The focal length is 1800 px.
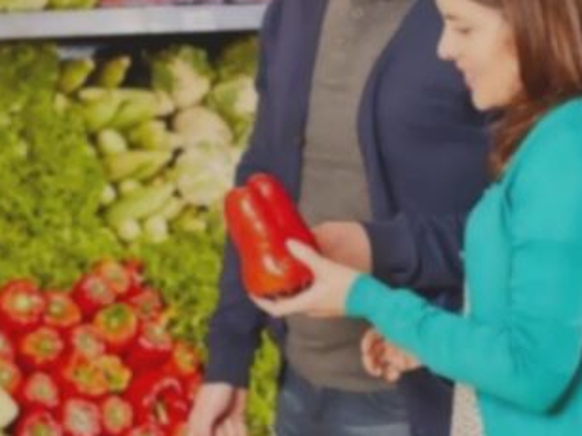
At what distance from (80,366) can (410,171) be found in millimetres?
1016

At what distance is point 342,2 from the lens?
102 inches

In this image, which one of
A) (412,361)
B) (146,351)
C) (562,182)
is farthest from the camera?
(146,351)

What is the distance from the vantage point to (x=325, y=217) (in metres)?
2.59

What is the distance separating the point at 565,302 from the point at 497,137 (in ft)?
0.77

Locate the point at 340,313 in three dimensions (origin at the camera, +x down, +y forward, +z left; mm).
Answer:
(125, 2363, -65)

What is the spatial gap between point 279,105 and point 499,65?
639mm

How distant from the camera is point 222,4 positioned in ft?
11.4

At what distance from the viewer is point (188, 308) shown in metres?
3.45

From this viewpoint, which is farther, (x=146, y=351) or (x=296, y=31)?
(x=146, y=351)

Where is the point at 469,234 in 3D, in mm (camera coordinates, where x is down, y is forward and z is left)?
(19, 2102, -208)

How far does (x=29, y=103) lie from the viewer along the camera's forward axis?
343cm

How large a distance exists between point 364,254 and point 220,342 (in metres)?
0.42

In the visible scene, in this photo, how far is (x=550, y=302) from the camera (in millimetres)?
1950

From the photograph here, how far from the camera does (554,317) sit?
6.39 ft

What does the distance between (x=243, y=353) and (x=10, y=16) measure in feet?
2.61

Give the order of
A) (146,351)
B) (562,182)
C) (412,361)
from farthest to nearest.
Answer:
(146,351) > (412,361) > (562,182)

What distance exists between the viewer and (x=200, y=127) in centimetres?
368

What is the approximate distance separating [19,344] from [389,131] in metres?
1.07

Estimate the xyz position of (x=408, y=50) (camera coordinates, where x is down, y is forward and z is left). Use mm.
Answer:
(-229, 2454, -160)

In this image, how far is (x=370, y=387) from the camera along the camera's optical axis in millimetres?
2546

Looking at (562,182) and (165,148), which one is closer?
(562,182)

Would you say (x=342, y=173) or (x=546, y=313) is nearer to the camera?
(x=546, y=313)
